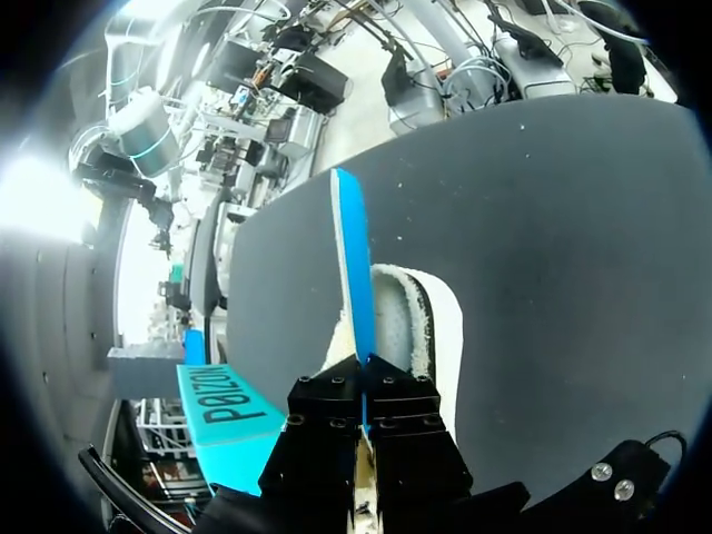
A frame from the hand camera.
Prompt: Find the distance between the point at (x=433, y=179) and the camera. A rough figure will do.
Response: roughly 18 cm

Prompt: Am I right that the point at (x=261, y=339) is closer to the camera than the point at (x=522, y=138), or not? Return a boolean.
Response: false

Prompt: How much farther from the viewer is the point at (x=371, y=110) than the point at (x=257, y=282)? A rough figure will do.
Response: roughly 96 cm

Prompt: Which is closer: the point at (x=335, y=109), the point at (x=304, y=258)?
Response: the point at (x=304, y=258)

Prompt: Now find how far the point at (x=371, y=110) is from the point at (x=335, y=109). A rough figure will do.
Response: roughly 54 cm

